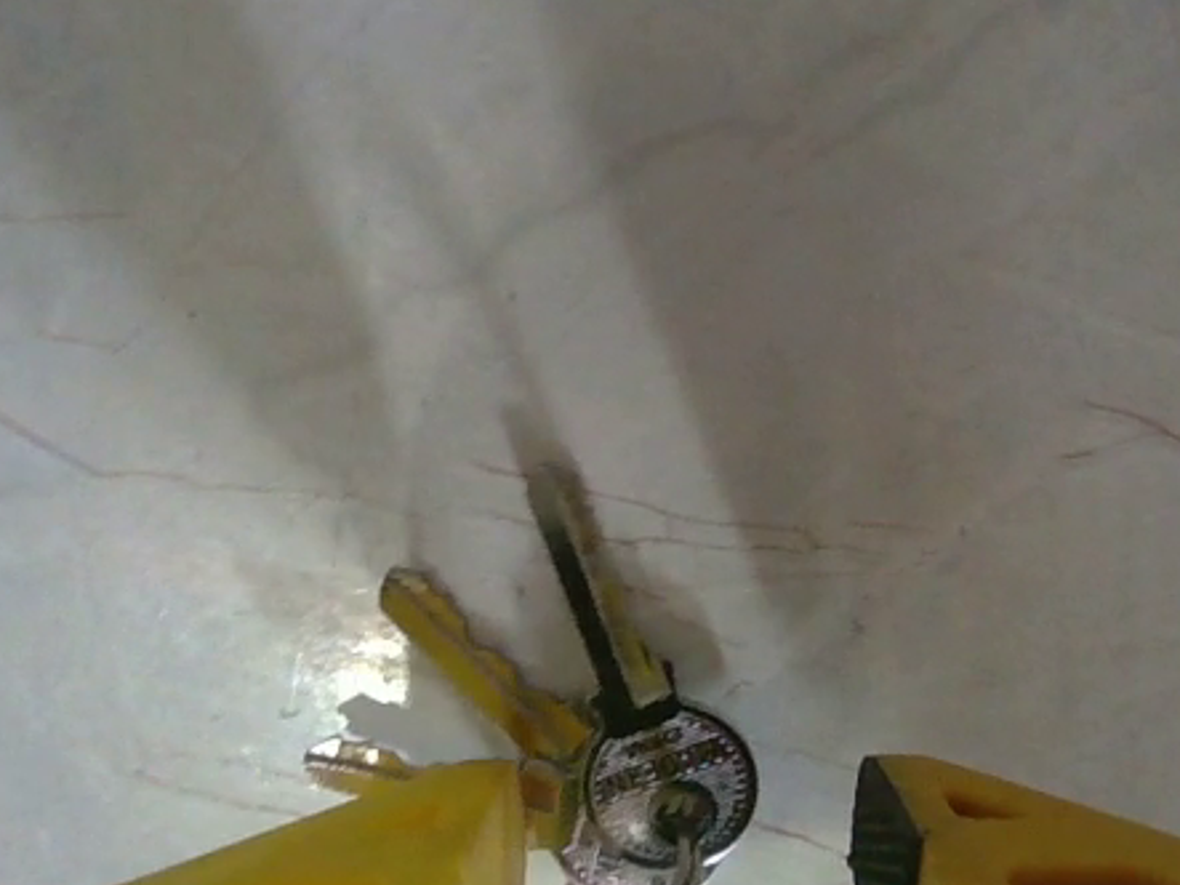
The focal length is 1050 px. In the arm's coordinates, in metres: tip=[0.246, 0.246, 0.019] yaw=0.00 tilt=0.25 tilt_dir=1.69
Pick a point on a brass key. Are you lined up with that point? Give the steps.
Brass key: at (470, 681)
Where the gripper would land: (692, 791)
Gap right in the picture ≈ -0.021 m
Gap up in the picture ≈ 0.010 m
Picture right, in the arm's axes = (cos(yaw), sin(yaw)) = (cos(0.00), sin(0.00)) = (1.000, 0.000)
Picture up, in the arm's axes = (-sin(yaw), cos(yaw)) = (0.000, 1.000)
Move = gap right × picture right + gap up × picture up = -0.021 × (1.000, 0.000) + 0.010 × (0.000, 1.000) = (-0.021, 0.010) m
Goal = tip + move = (0.246, 0.246) + (-0.021, 0.010) = (0.225, 0.256) m
Length of the move = √((-0.021)² + 0.010²) = 0.023 m
Lined up (within 0.02 m)? 0.023 ≥ 0.02, so no
